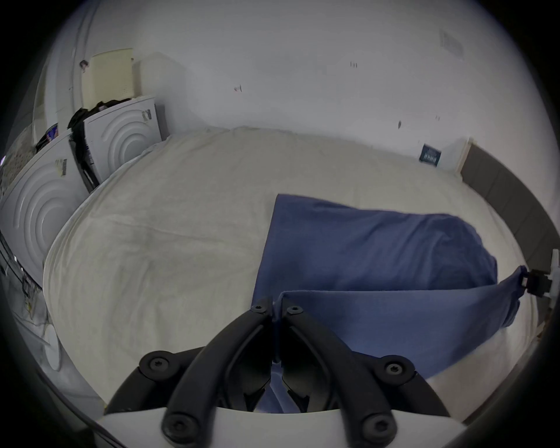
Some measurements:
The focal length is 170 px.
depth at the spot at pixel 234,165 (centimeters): 45
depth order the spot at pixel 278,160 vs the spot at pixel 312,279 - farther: spot at pixel 278,160
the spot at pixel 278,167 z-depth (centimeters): 45
